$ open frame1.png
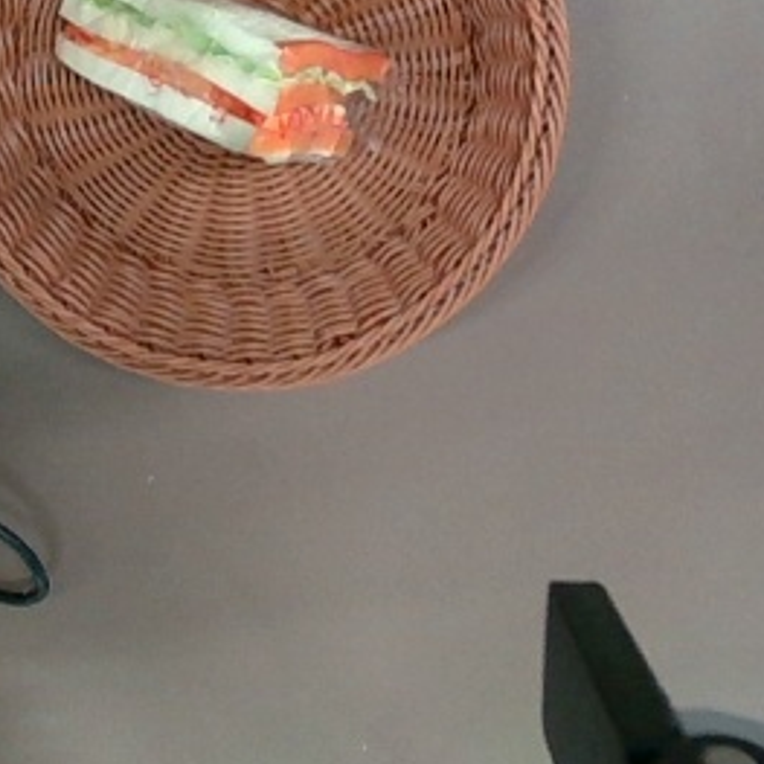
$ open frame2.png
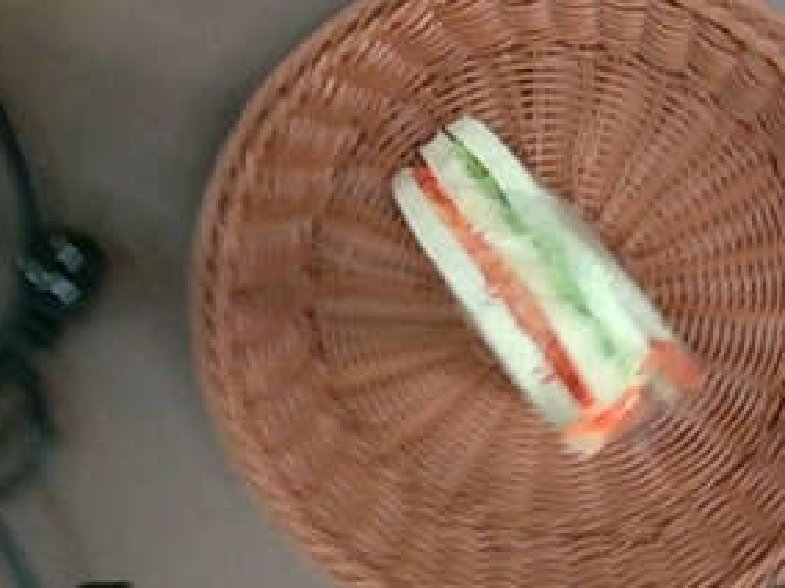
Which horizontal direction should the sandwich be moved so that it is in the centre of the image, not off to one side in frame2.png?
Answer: left
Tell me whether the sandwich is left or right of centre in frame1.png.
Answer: left
